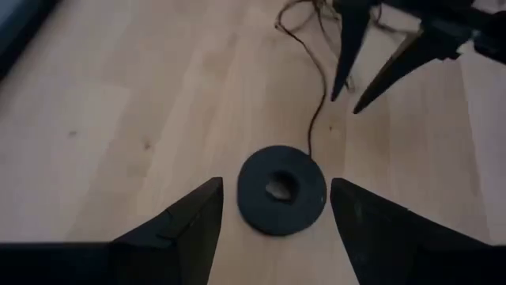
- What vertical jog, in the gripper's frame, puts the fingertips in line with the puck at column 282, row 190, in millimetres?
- 49 millimetres down.
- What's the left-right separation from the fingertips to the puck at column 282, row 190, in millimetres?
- 12 millimetres right.
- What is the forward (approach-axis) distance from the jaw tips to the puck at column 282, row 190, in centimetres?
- 8.3 centimetres.
